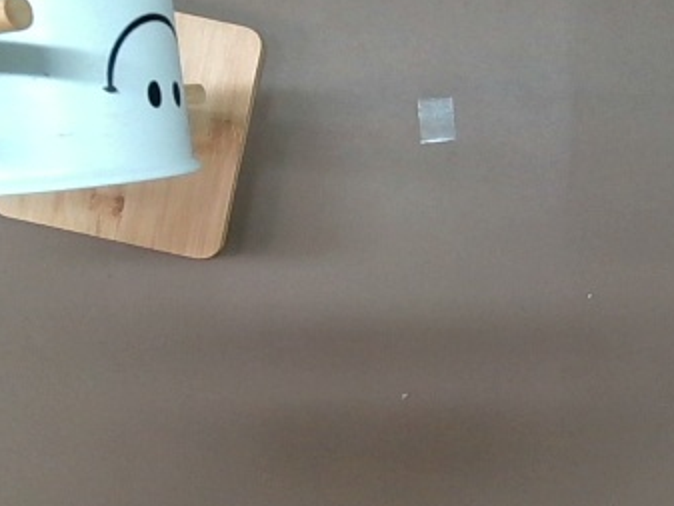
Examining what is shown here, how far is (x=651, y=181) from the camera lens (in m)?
0.520

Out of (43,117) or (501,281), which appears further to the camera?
(501,281)

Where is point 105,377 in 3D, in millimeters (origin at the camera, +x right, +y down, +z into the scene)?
(-163, 87, 564)

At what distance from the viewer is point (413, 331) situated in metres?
0.542

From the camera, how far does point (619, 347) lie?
1.743ft

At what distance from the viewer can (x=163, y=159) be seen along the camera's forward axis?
27.6cm

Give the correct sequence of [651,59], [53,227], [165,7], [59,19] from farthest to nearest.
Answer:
[53,227], [651,59], [165,7], [59,19]

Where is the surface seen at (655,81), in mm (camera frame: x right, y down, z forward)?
(219, -118, 514)

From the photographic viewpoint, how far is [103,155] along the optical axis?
26.0cm

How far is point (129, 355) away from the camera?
56.1 cm

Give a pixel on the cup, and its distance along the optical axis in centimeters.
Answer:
[47, 53], 25.2 centimeters

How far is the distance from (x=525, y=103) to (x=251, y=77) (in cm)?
18.7

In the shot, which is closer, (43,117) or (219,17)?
(43,117)

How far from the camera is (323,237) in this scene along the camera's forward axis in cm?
54.2

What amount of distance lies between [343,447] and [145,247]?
0.643 feet

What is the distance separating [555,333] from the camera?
0.534m

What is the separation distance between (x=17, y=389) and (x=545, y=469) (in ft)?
1.245

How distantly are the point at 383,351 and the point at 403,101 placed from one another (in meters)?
0.174
